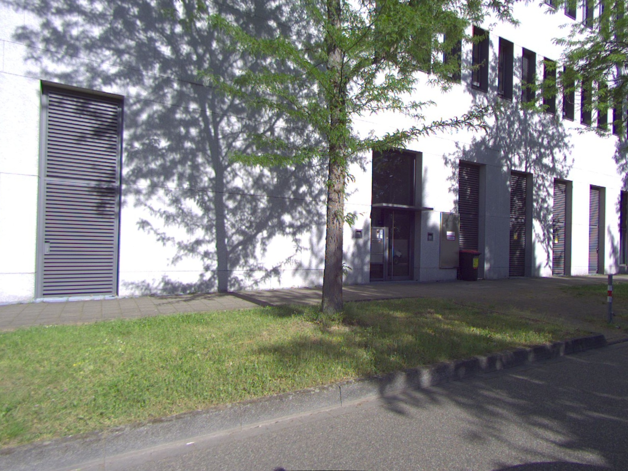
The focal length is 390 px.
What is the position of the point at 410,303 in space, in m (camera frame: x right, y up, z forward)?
(2.06, -1.40, 8.14)

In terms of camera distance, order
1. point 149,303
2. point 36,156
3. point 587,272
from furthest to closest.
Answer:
point 587,272, point 36,156, point 149,303

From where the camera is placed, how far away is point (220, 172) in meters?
9.82

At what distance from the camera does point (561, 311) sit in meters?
8.02

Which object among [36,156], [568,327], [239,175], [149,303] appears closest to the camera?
[568,327]

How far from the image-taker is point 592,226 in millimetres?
18965

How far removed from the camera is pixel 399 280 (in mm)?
12065

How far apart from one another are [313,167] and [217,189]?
282 centimetres

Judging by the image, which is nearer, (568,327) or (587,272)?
(568,327)

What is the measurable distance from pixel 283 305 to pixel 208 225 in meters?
3.34

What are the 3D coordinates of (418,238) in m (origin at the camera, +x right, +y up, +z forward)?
(3.58, -0.10, 13.03)

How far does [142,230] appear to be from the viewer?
896 centimetres

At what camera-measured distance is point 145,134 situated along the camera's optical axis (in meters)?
9.03

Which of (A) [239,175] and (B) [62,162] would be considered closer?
(B) [62,162]

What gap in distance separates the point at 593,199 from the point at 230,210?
18584 mm

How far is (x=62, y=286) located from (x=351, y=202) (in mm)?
7562

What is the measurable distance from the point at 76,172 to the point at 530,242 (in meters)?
16.2

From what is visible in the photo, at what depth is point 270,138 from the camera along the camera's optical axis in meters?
5.97

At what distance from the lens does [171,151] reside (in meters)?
9.28

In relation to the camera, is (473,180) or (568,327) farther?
(473,180)

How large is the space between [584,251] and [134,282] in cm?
1974

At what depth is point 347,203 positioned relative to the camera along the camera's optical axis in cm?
1161

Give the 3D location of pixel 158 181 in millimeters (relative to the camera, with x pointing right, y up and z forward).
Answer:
(-3601, 1211, 9149)
